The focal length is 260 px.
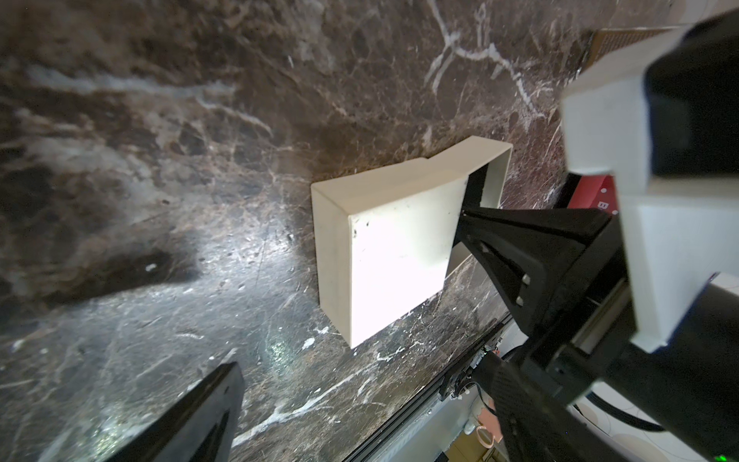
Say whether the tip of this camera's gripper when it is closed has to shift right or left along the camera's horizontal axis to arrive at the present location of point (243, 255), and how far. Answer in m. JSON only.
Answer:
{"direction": "left", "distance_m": 0.056}

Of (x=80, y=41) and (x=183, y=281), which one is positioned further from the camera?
(x=183, y=281)

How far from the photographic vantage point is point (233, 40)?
3.38 inches

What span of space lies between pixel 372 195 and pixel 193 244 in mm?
76

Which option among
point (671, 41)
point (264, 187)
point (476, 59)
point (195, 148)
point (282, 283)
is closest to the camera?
point (671, 41)

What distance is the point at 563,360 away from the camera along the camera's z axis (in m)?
0.098

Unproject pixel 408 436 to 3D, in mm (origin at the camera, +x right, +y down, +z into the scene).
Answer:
(70, 316, 425)

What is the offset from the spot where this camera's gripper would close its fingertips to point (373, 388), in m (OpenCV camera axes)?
(0.008, 0.105, 0.178)

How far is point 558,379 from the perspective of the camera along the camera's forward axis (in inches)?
4.04

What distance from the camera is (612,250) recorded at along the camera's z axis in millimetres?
112

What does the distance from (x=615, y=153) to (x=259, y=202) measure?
125mm

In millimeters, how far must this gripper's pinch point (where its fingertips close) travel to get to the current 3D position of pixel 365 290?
40

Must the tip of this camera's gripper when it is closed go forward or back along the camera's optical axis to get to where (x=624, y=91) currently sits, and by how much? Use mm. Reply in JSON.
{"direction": "back", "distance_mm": 29}

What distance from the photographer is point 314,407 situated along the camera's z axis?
0.702 ft

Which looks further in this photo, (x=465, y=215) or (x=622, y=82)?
(x=465, y=215)

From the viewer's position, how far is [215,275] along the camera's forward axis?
0.377ft

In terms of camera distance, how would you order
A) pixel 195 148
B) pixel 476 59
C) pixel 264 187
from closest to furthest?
pixel 195 148, pixel 264 187, pixel 476 59

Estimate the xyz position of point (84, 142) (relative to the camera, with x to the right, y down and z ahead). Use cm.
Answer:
(-8.1, -2.4, 7.4)

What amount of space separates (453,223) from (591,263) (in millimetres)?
64

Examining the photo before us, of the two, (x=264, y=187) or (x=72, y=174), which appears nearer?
(x=72, y=174)

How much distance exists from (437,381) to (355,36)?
0.455 metres

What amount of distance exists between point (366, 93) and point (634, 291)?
0.129 meters

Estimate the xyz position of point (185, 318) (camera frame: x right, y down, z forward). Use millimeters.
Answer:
(-80, 36, 114)

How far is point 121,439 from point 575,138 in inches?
8.56

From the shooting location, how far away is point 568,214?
0.134 m

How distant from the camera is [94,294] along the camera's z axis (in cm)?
9.0

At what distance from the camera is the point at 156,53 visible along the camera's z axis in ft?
0.249
